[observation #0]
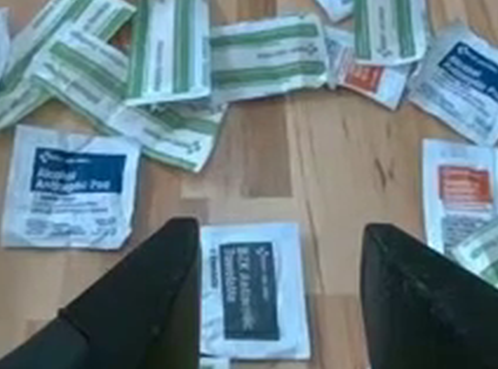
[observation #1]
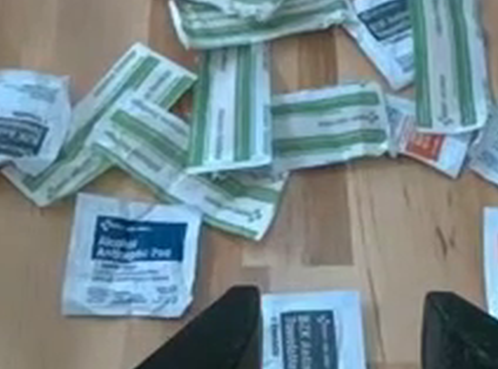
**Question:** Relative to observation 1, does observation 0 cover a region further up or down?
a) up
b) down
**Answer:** b)

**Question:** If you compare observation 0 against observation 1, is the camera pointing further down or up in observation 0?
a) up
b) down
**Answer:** b)

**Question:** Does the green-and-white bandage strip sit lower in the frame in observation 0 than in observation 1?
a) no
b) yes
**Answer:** a)

